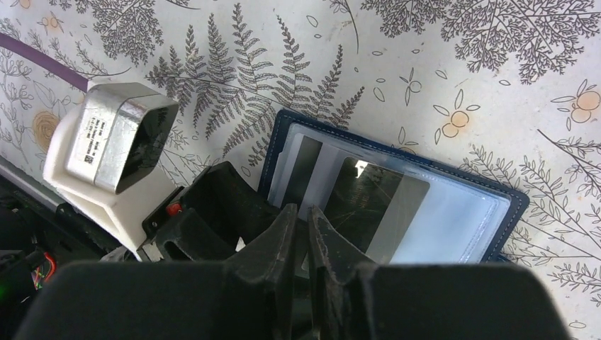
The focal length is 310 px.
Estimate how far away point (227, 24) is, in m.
0.198
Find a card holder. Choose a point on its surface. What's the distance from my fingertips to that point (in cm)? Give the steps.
Where the fingertips would meet: pixel (301, 211), depth ≈ 14.9 cm
Card holder: pixel (458, 228), depth ≈ 18.4 cm
Ahead = object depth − fingertip depth = 18.4 − 14.9 = 3.5 cm
Right of the fingertips ≈ 9.4 cm
Down from the fingertips ≈ 1.5 cm
Distance = √(ahead² + right² + down²) = √(3.5² + 9.4² + 1.5²) = 10.1 cm
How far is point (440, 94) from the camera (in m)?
0.175
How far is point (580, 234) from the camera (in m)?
0.175
